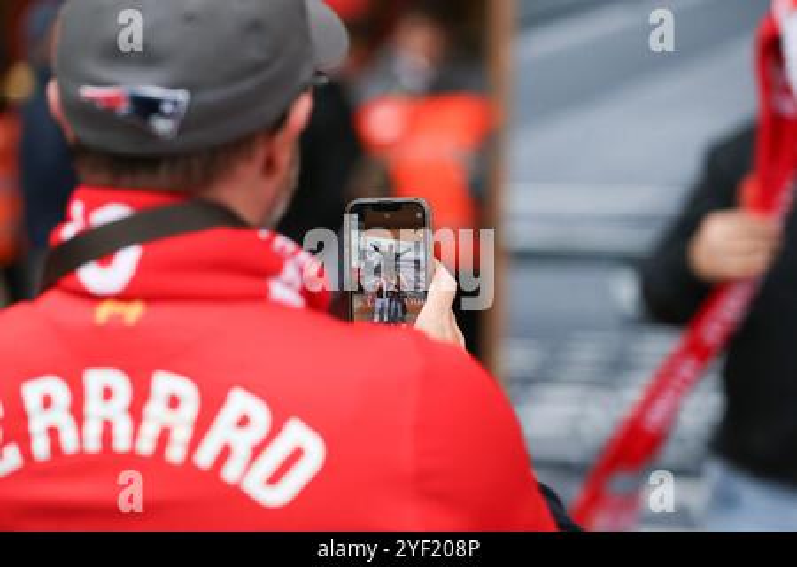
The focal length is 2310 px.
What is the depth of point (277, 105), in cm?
171.1
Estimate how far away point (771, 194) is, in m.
2.587
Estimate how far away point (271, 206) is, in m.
1.749
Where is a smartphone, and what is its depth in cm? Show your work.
Pixel: (388, 259)
Edge pixels: (385, 323), (392, 199)
Apparent size = sqrt((392 - 385)**2 + (323 - 199)**2) = 124 px
True size ~ 9.6 cm
Distance = focal length * true size / apparent size = 2310 * 9.6 / 124 = 178.8 cm
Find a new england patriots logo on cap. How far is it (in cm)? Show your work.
Pixel: (142, 107)
Edge pixels: (80, 93), (185, 116)
Apparent size = sqrt((185 - 80)**2 + (116 - 93)**2) = 107 px
True size ~ 7.8 cm
Distance = focal length * true size / apparent size = 2310 * 7.8 / 107 = 168.4 cm
